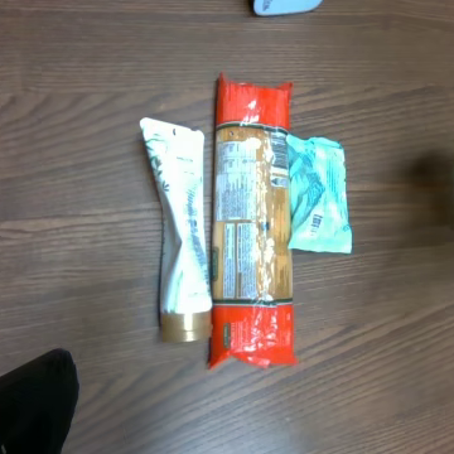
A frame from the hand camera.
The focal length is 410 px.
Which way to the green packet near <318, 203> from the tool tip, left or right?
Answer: Right
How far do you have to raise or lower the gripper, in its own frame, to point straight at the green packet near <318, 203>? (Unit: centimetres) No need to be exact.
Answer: Down 10 cm
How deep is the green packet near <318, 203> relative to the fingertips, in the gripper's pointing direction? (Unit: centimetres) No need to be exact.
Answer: 33 cm
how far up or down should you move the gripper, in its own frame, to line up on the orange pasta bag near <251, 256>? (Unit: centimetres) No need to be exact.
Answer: Down 13 cm
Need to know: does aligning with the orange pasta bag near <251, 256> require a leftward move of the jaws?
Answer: Yes
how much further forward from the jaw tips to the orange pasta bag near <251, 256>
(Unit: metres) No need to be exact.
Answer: 0.28 m
